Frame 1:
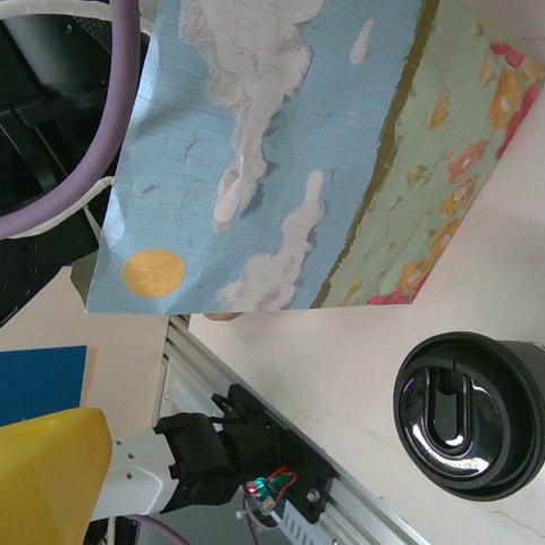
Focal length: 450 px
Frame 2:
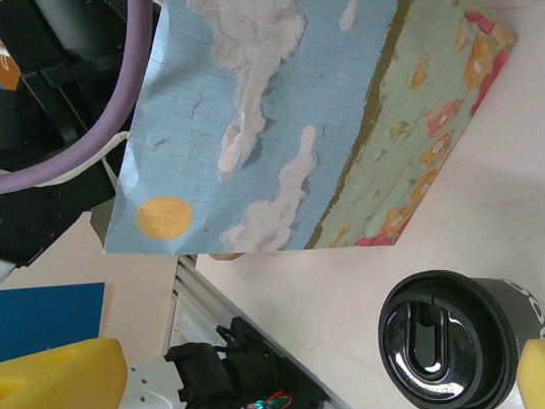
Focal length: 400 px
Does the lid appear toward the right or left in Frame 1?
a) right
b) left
a)

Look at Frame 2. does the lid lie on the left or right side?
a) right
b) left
a)

